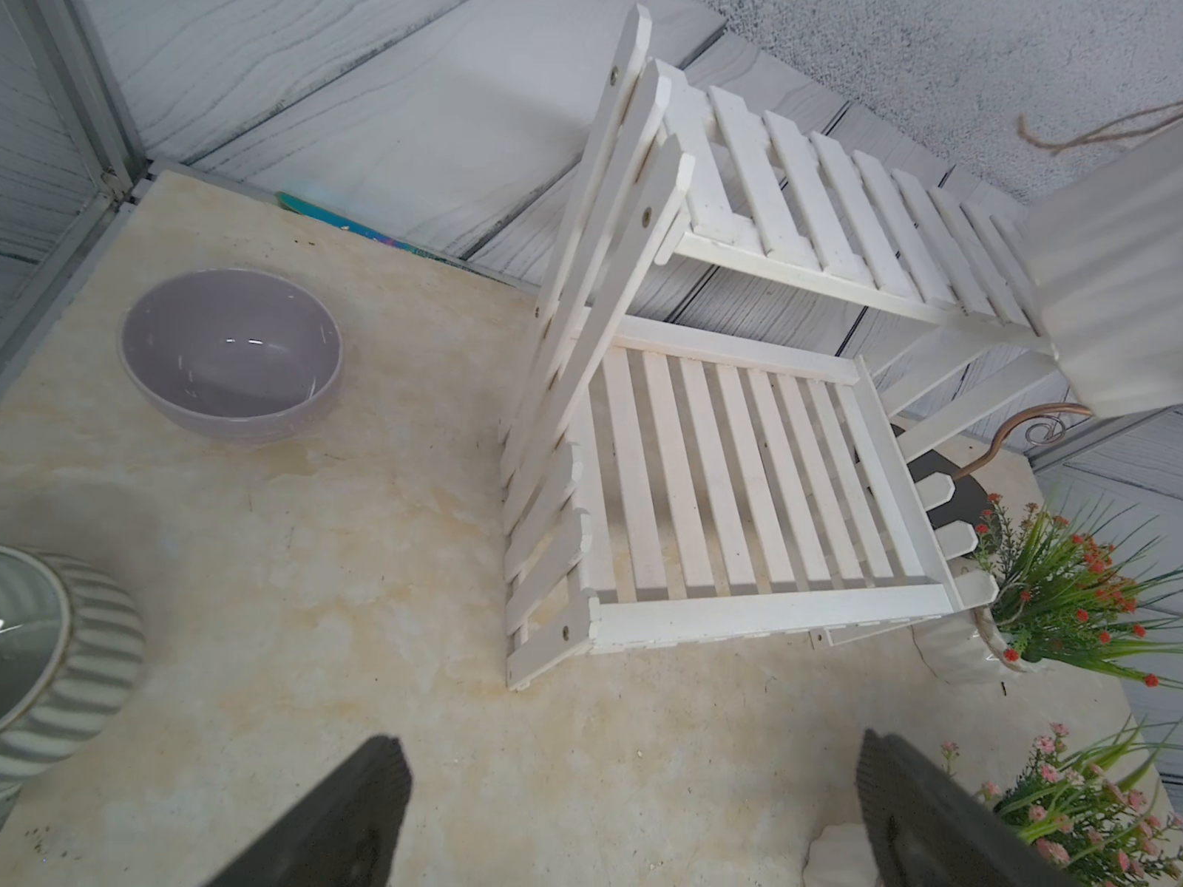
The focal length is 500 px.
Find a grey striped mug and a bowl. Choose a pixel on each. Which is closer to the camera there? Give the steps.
Grey striped mug: pixel (59, 614), depth ≈ 22.0 cm
Bowl: pixel (227, 343), depth ≈ 34.7 cm
Compare the depths: 22.0 < 34.7
Answer: grey striped mug
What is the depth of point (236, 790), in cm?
27.0
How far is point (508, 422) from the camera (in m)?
0.409
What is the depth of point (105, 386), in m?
0.329
